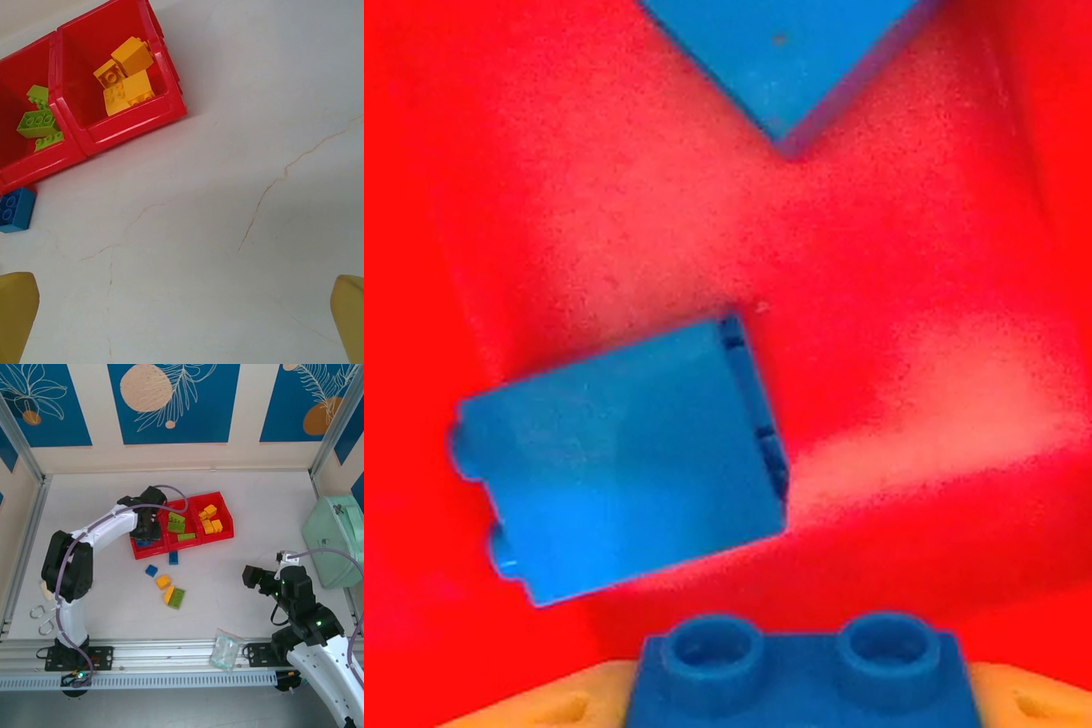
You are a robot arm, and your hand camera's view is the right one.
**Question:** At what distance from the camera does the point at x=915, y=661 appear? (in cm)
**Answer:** 7 cm.

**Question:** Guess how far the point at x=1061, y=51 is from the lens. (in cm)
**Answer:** 12 cm.

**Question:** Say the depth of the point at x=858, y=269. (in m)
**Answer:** 0.15 m.

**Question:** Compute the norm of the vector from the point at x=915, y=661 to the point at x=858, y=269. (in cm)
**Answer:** 8 cm.

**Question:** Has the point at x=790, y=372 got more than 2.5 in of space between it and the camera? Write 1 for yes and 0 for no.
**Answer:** 1

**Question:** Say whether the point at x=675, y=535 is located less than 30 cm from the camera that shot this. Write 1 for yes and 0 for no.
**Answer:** 1

